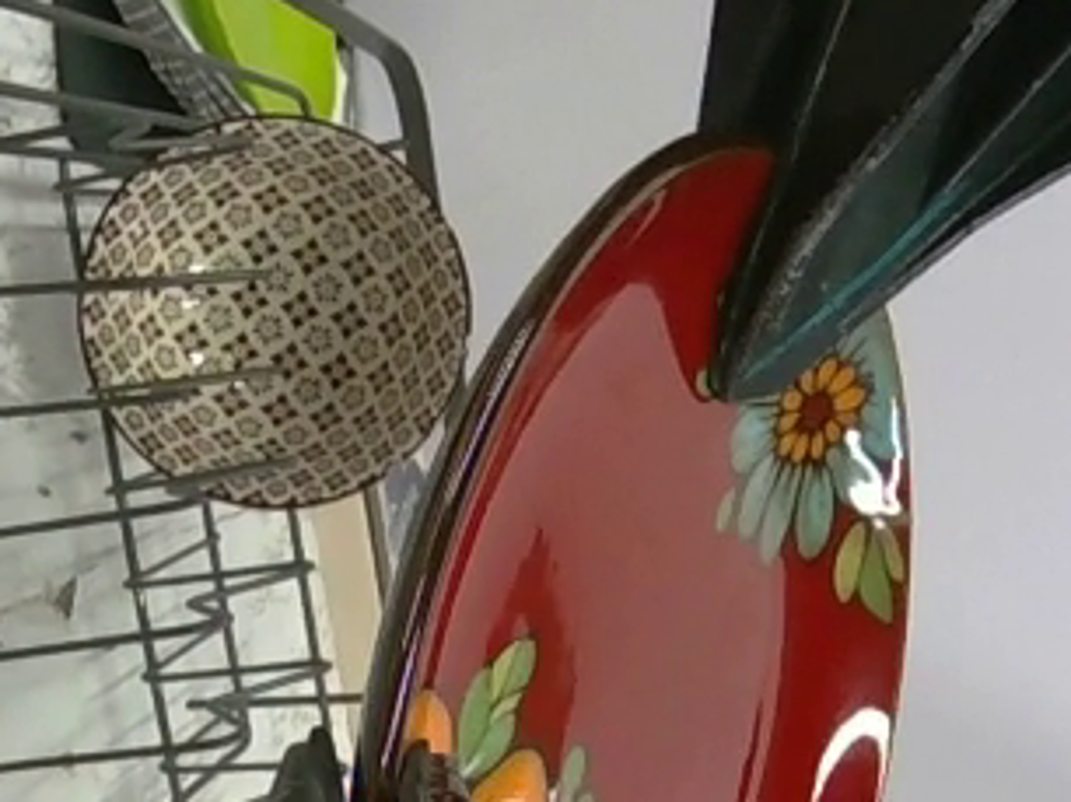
range to the patterned bowl at <274, 320> (cm):
40.8
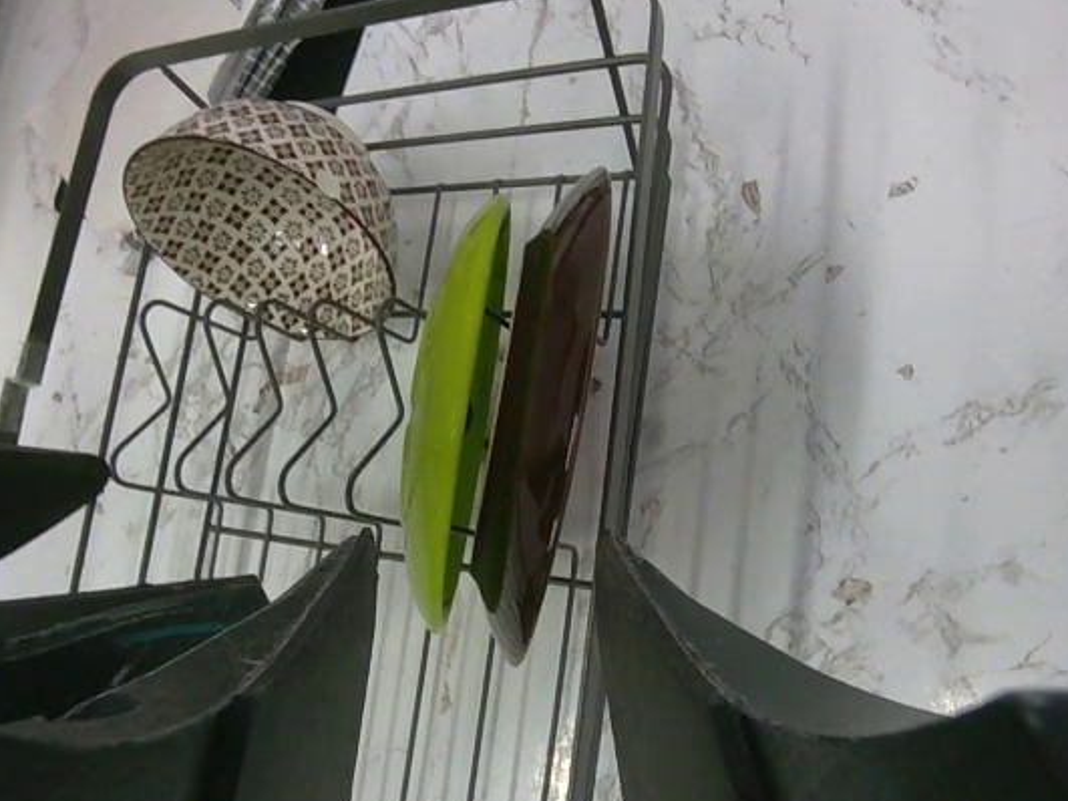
range to the patterned bowl (cm):
36.4
